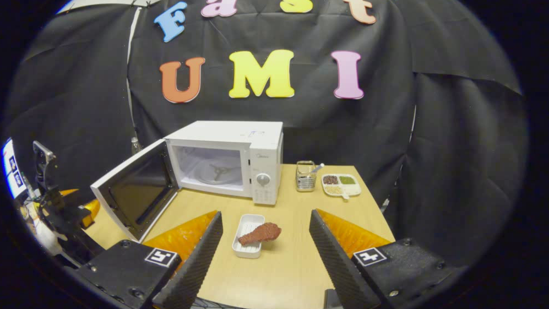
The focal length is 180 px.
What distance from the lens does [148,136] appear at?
984 millimetres

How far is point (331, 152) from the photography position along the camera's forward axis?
97.2cm

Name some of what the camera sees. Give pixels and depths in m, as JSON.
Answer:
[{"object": "microwave", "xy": [228, 162], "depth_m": 0.739}, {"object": "white tray", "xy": [246, 228], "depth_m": 0.478}, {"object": "desk", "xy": [285, 271], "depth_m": 0.341}]

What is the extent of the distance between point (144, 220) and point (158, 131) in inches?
31.73

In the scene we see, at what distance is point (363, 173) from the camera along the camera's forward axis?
1004 mm

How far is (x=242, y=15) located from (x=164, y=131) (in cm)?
95.6

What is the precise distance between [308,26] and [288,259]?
1.146 metres

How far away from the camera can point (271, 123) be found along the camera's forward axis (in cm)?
73.6

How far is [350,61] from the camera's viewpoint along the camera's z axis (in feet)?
2.429

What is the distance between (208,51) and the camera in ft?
2.571

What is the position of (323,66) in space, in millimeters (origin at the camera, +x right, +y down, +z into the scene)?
(266, -511, 788)

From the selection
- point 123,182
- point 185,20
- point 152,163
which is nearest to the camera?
point 123,182

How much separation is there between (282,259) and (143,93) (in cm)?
127.7

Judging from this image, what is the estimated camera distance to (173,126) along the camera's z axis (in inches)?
38.19

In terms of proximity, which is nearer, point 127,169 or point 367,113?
point 127,169

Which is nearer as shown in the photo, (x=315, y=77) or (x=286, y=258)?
(x=286, y=258)

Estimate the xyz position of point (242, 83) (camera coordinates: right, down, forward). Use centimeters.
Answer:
(-16.9, -43.4, 87.7)

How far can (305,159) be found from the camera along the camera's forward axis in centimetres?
100.5
